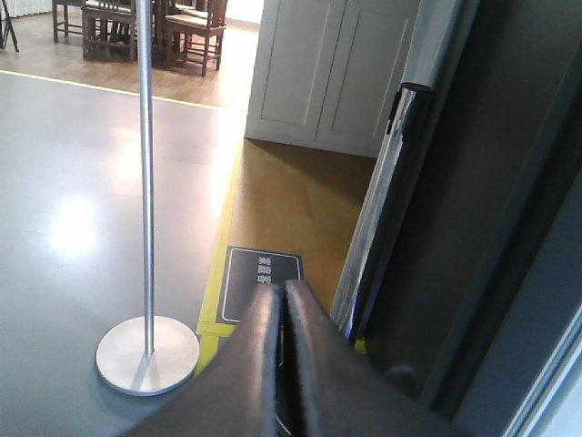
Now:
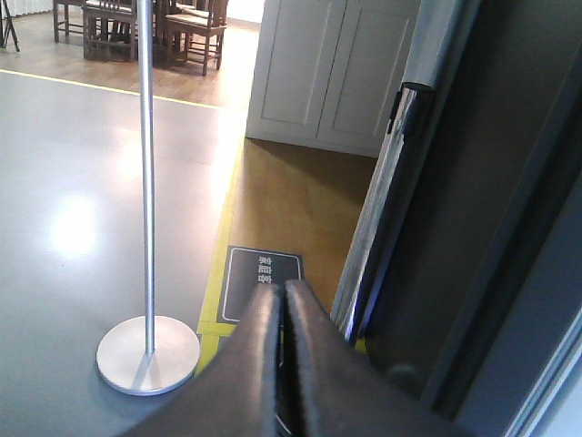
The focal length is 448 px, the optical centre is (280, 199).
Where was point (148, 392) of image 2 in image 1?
[148, 393]
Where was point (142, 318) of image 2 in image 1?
[141, 318]
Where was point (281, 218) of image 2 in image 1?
[280, 218]
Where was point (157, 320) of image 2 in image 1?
[157, 321]
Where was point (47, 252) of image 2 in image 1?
[46, 253]
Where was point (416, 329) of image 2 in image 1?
[416, 328]
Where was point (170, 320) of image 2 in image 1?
[169, 320]
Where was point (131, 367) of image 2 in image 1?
[130, 367]
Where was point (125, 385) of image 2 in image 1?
[125, 385]
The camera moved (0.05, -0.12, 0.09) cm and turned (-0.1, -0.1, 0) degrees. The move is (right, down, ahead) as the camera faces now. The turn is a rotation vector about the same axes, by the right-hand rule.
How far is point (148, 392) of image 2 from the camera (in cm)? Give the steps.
Match in image 1: (148, 393)
Lens distortion: small
With the camera's turn undone = (148, 393) rotated by (0.1, 0.1, 0) degrees = (149, 392)
Disparity in x = 149 − 148 = 1 px, too small to triangulate
Depth ≈ 121.4 cm
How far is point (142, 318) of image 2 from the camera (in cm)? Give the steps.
Match in image 1: (141, 318)
Lens distortion: small
With the camera's turn undone = (141, 318) rotated by (0.1, 0.1, 0) degrees = (142, 317)
Disparity in y = 317 − 318 = -1 px, too small to triangulate
Depth ≈ 144.0 cm
